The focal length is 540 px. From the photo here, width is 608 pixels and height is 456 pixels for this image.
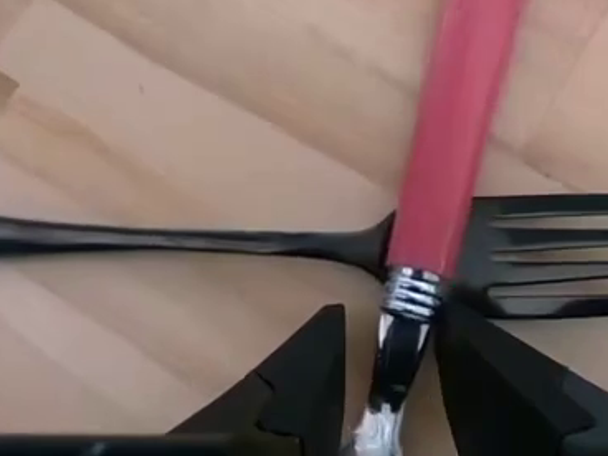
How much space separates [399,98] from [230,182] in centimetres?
3.7

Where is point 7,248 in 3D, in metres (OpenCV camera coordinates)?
(-0.058, 0.004, 0.109)

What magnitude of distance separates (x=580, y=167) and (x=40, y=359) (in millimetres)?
108

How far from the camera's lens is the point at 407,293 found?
9.2cm

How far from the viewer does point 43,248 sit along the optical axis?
0.108 m

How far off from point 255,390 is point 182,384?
3.6cm

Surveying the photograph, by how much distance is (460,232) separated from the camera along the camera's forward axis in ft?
0.307

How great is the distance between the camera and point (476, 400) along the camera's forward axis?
80mm

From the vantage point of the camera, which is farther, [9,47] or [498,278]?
[9,47]

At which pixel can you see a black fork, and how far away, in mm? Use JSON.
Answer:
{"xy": [479, 255], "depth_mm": 95}

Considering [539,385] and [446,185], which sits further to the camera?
[446,185]

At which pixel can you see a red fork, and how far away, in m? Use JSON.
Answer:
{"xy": [458, 113], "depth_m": 0.095}

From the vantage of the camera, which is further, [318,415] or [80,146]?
[80,146]

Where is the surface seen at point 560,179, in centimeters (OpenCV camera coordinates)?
(4.8, -0.9, 9.6)

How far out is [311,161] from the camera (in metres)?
0.104

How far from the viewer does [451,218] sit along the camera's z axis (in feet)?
0.303

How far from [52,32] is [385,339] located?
9.5 centimetres

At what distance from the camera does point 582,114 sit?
98mm

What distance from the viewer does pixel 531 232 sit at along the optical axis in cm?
9.4
